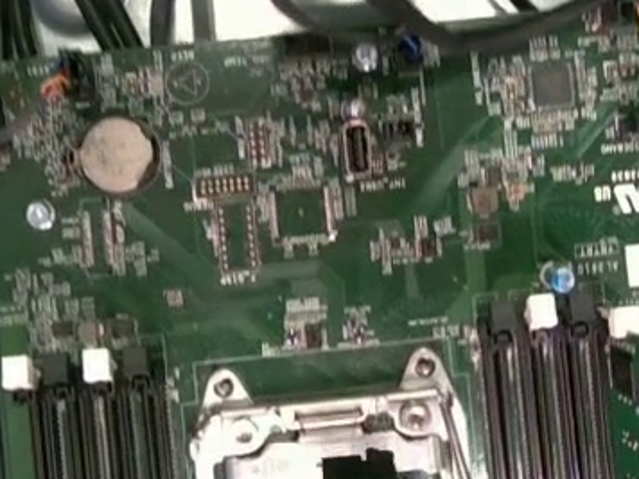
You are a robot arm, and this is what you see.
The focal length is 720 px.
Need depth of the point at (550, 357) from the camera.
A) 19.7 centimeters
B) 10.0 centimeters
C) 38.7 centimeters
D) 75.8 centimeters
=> A
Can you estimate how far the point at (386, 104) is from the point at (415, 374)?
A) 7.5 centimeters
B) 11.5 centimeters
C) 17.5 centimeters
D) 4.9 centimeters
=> A
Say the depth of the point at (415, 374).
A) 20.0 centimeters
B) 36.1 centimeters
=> A
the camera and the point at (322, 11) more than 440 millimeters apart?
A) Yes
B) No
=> B
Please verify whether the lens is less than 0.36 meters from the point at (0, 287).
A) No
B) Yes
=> B
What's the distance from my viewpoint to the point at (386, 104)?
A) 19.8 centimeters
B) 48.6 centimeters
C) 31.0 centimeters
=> A
